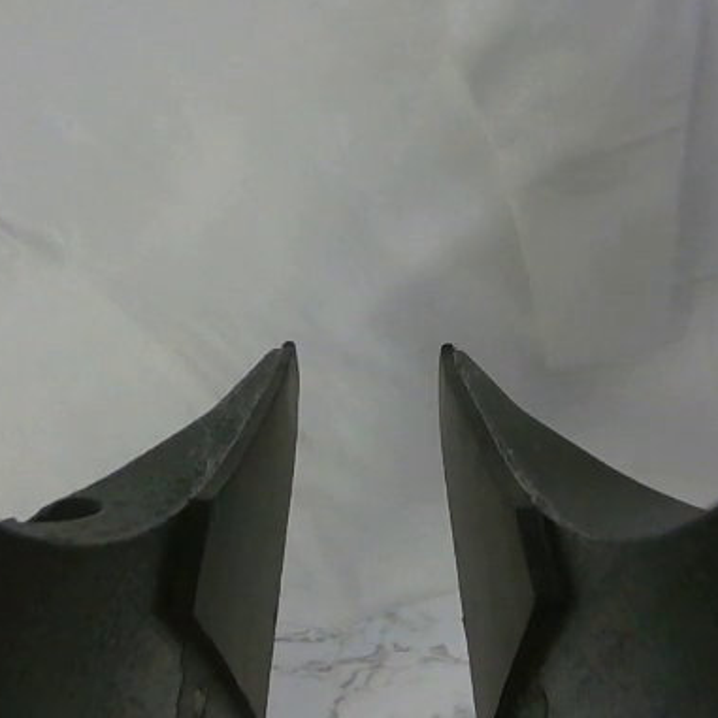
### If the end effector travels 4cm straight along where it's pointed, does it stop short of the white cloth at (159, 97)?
Yes.

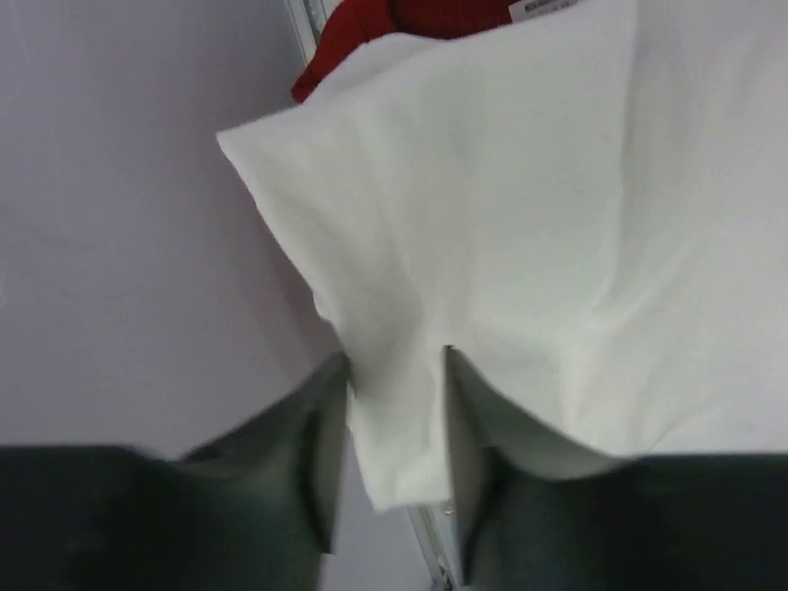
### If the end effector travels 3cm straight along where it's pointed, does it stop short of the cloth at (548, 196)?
Yes.

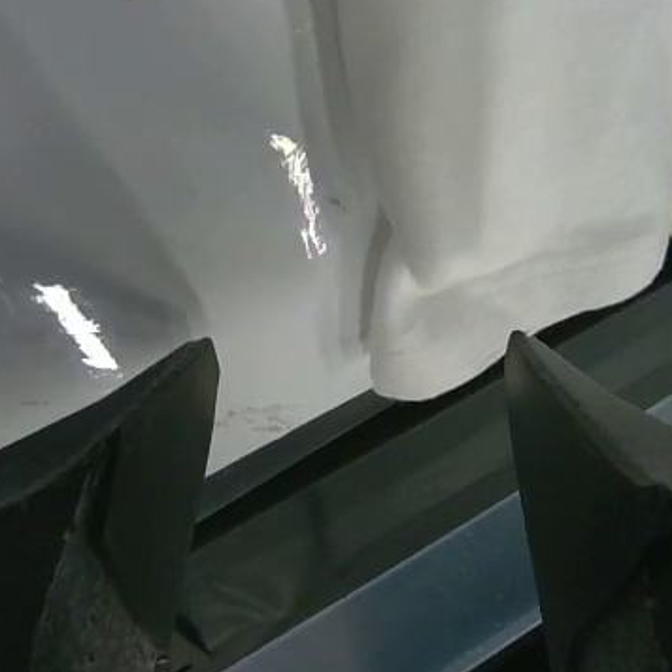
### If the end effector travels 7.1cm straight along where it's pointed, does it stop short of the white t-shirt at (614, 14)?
No.

